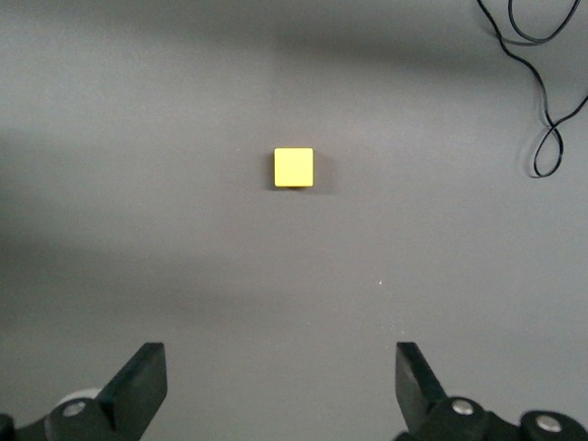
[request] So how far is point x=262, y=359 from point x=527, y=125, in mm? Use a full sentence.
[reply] Measured point to point, point x=262, y=359 and point x=527, y=125 are 524 millimetres apart.
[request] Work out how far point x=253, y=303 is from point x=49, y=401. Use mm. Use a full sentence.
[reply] Measured point to point, point x=253, y=303 and point x=49, y=401 are 372 millimetres apart.
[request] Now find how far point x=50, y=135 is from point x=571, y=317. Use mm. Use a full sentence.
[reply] The distance separating point x=571, y=317 and point x=50, y=135 is roughly 825 millimetres.
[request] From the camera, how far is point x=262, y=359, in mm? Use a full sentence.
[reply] Point x=262, y=359 is at a depth of 612 millimetres.
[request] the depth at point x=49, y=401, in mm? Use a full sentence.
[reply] The picture puts point x=49, y=401 at a depth of 631 millimetres.
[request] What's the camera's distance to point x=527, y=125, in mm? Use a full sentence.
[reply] In camera coordinates, point x=527, y=125 has a depth of 549 millimetres.
